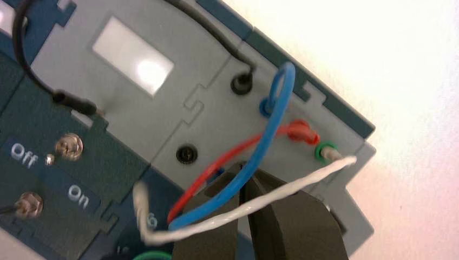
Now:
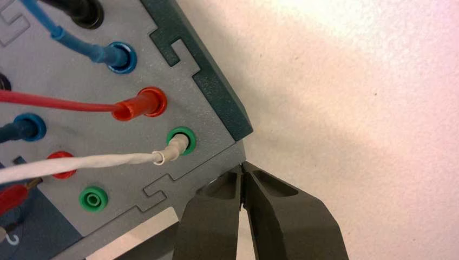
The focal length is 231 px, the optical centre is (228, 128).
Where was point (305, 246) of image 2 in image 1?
on the gripper
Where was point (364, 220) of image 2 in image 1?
out of view
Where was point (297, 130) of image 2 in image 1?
hidden
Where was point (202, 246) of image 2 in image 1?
on the gripper
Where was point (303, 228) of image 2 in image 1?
on the gripper
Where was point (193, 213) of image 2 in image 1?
on the gripper
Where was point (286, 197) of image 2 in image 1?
on the gripper
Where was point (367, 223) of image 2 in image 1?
out of view
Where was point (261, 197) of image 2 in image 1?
on the gripper
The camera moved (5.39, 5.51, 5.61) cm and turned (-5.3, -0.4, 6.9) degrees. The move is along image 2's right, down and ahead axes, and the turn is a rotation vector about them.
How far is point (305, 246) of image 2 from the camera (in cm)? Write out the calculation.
In image 1: it moves with the camera, so can't triangulate
Depth ≈ 7.0 cm
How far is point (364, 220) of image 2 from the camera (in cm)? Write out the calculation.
In image 1: out of view, so can't triangulate
Depth ≈ 20.8 cm
